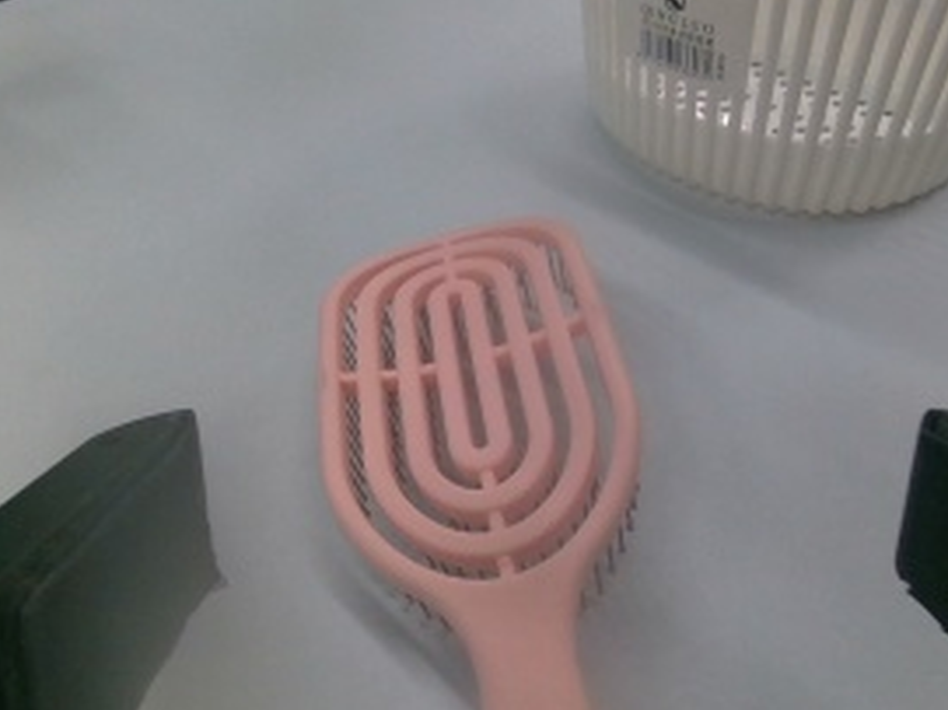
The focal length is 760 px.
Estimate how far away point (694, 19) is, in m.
0.221
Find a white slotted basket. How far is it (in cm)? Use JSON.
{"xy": [802, 89], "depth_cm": 22.0}
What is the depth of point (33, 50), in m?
0.419
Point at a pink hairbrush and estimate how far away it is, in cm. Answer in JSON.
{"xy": [477, 396], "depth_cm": 18.5}
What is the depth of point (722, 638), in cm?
17.1
